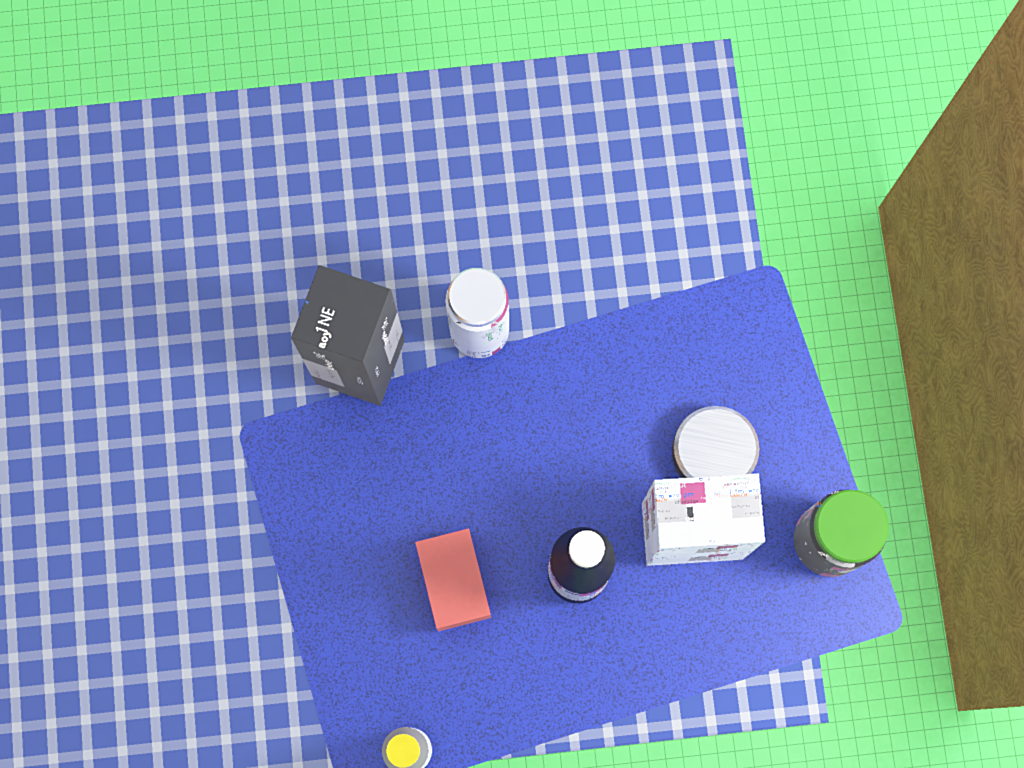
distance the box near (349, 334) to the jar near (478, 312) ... 0.14 m
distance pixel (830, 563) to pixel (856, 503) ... 0.06 m
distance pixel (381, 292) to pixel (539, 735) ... 0.47 m
